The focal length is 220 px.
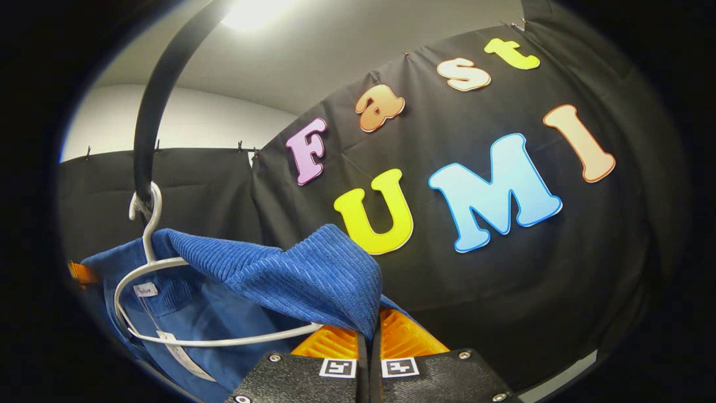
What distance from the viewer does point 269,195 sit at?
1.048 m

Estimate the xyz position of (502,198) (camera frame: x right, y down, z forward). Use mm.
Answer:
(426, -13, 516)

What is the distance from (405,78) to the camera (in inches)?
29.01

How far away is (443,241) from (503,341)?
0.523 metres

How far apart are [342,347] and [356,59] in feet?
8.849

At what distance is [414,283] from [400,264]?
9.0 cm

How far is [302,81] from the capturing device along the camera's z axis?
209.0 cm

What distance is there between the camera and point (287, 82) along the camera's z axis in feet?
6.619

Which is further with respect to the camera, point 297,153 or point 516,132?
point 297,153

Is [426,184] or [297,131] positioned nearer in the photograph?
[426,184]

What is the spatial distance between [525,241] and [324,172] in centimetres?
83.7

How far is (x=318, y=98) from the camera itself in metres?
2.486

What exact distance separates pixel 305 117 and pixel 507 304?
130.4cm

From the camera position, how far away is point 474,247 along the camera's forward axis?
0.554m

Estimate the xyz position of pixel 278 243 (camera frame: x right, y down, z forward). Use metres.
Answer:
(-0.382, 0.223, 0.935)

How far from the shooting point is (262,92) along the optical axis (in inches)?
80.15

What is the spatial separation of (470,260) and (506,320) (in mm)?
310

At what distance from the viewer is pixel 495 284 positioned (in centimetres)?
50.4

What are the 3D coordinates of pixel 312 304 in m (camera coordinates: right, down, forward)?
(-0.028, 0.069, 0.108)

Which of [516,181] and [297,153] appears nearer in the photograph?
[516,181]

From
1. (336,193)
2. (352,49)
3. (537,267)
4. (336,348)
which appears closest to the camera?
(336,348)

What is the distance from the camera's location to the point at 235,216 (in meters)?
1.072

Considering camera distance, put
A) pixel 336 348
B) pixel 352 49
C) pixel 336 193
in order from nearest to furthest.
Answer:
pixel 336 348
pixel 336 193
pixel 352 49
